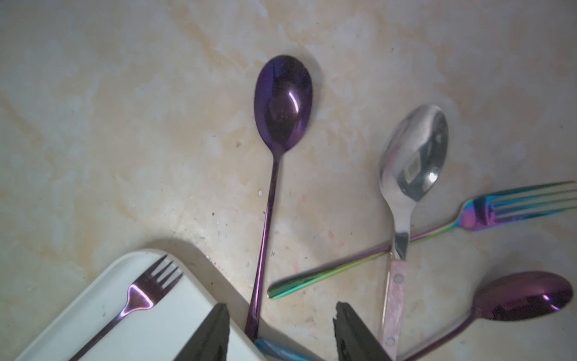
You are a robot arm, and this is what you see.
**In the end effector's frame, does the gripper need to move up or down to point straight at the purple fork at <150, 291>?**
down

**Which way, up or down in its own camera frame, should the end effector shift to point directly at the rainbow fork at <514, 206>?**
up

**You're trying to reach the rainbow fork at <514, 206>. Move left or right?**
right

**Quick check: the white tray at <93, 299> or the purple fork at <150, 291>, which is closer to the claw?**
the purple fork

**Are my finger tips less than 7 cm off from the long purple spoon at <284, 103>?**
no

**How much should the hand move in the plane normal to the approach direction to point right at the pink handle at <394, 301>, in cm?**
8.2 cm to the right, 5.4 cm down

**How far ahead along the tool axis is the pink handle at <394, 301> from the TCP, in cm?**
approximately 3.8 cm

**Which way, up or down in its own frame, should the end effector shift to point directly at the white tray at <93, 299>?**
down

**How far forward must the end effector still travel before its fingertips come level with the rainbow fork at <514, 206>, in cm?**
approximately 6.1 cm

